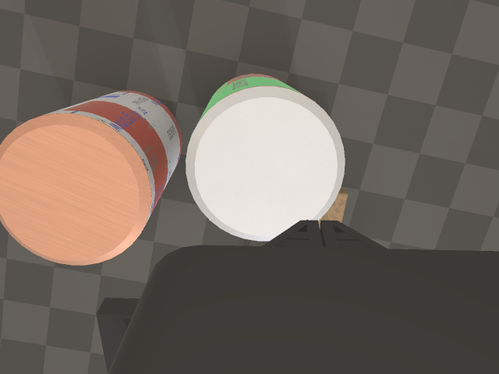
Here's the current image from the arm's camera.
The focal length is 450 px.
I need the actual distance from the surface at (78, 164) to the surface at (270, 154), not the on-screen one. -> 3.0 in
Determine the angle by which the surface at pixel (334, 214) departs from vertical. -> 90°
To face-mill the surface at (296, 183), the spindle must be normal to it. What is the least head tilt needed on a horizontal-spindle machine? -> 90°
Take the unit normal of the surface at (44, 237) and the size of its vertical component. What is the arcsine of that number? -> 90°
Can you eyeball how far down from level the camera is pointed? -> 73°
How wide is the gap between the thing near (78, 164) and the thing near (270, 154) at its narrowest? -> 0.6 in
